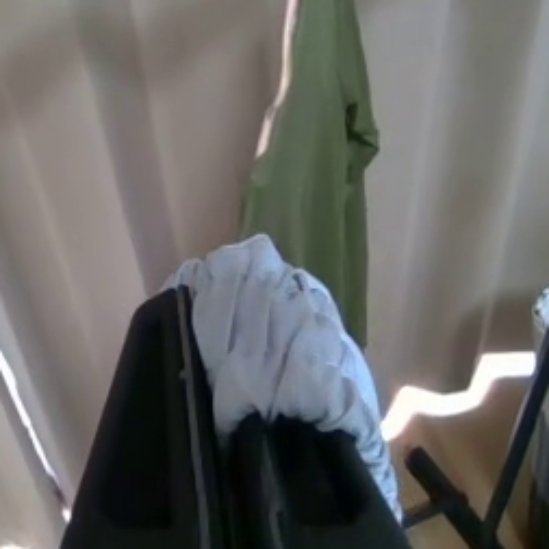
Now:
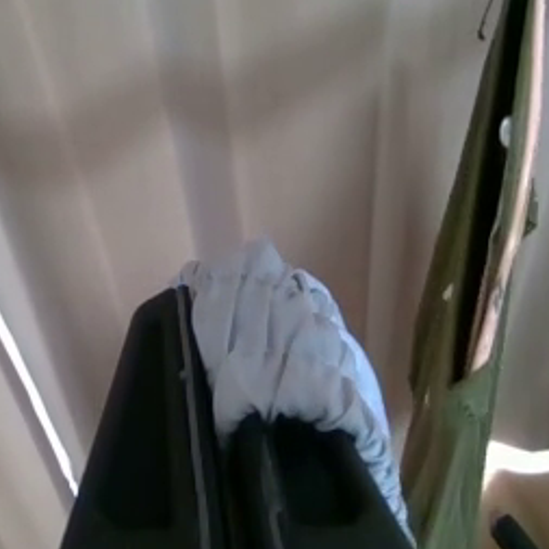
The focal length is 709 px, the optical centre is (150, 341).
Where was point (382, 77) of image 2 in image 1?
[268, 33]
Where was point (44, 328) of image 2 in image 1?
out of view
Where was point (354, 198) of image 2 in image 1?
[254, 142]
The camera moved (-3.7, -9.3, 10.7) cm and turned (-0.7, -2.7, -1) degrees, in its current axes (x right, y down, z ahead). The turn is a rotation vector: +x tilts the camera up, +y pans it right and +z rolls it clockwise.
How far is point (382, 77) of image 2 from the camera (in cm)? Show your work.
In image 1: (268, 33)
Lens distortion: small
Corrected for the turn = (268, 33) rotated by (0.7, 2.7, 1) degrees = (309, 22)
Shift in x = 309 - 382 = -73 px
Pixels from centre = 309 - 150 = 159 px
Depth = (focal length * move right - pixels from centre * move ahead) / shift = (709 * (-3.7) - 159 * 10.7) / (-73) = (-2623.3 - 1701.3) / (-73) = -4324.6 / (-73) = 59.2 cm
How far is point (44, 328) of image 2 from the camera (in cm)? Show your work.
In image 1: out of view, so can't triangulate
Depth by eye ~ 64.0 cm
